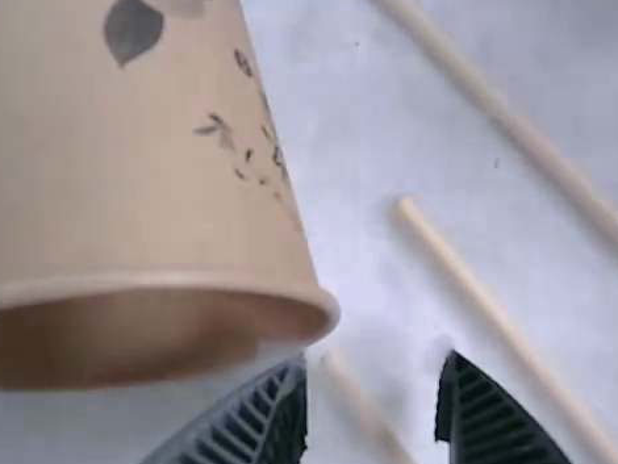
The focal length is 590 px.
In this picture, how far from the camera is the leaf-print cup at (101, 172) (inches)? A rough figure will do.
It's 3 in away.
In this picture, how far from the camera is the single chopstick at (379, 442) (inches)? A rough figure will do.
It's 5 in away.
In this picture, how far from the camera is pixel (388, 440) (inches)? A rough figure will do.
It's 5 in away.
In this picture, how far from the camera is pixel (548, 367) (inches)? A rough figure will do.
It's 5 in away.
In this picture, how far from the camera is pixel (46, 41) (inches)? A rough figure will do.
It's 4 in away.
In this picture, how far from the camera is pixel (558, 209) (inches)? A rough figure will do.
It's 6 in away.
